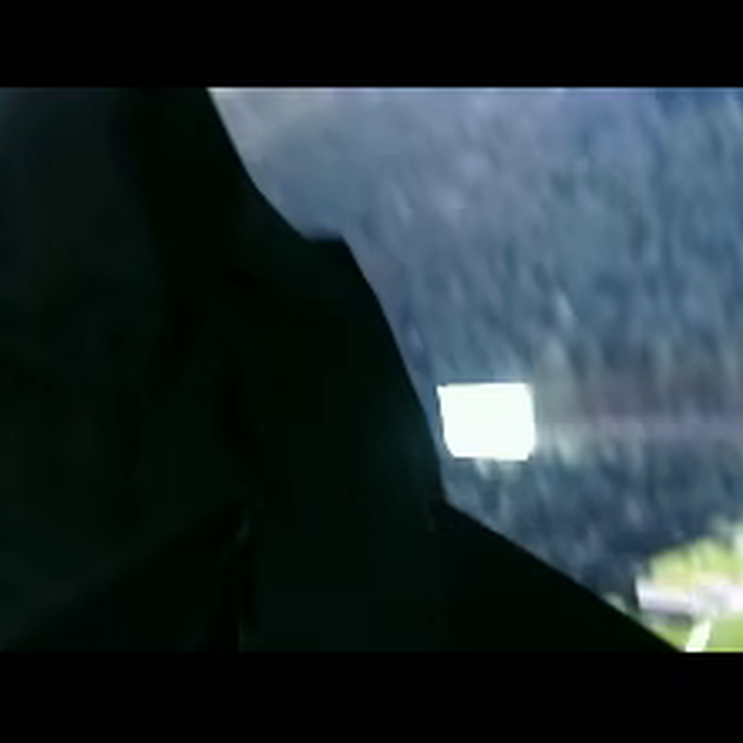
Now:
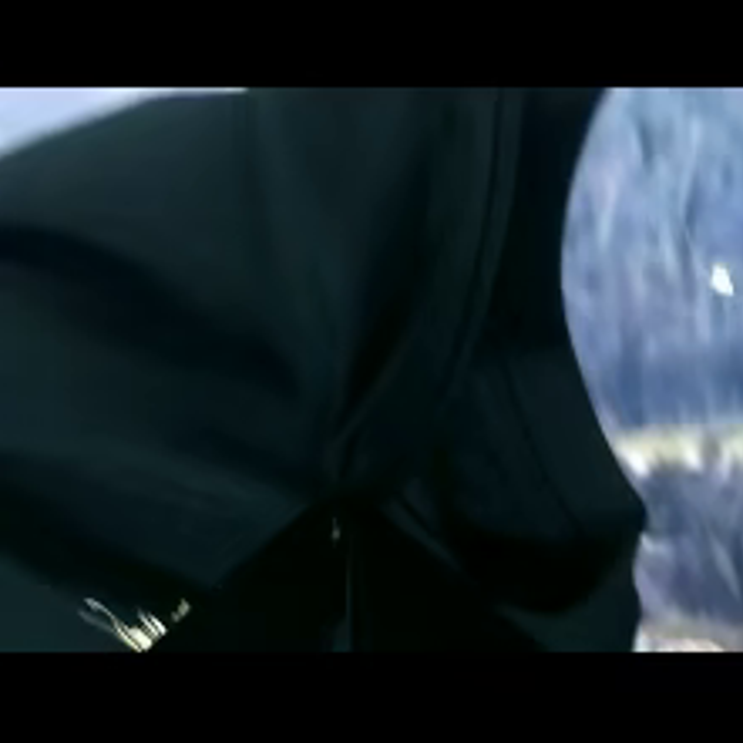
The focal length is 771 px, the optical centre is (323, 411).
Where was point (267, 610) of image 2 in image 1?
on the gripper
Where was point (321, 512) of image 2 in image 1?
on the gripper
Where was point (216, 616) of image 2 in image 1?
on the gripper
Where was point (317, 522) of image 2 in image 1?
on the gripper
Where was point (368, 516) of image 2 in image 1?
on the gripper
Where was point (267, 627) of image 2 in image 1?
on the gripper
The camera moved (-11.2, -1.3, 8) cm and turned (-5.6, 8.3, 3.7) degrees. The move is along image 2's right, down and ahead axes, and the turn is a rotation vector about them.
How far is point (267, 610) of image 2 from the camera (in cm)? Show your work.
Same point in image 1: it moves with the camera, so can't triangulate
Depth ~ 11.1 cm
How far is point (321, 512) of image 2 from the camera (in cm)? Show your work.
Same point in image 1: it moves with the camera, so can't triangulate
Depth ~ 15.3 cm
